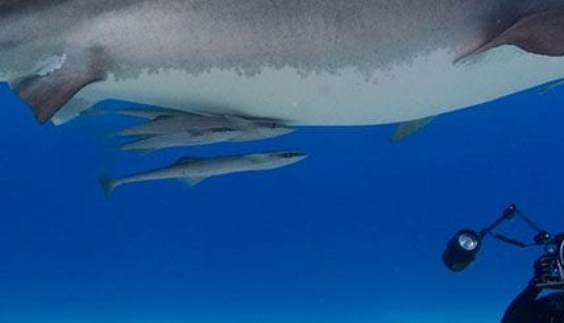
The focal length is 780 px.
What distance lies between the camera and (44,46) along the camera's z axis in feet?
9.75

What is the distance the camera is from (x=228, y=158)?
3187 mm

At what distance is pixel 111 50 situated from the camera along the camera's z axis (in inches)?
113

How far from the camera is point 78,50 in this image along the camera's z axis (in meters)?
2.93

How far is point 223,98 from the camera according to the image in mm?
2895

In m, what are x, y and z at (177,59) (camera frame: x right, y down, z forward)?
(-0.37, -0.36, 2.82)

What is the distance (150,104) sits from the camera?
3.06 m

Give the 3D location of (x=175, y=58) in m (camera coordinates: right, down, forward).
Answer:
(-0.37, -0.37, 2.82)

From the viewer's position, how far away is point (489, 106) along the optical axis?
75.5 metres

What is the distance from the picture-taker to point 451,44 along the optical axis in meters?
2.77

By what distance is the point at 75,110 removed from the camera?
326cm

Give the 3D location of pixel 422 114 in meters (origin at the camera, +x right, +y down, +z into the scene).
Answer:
(0.56, -0.19, 3.06)
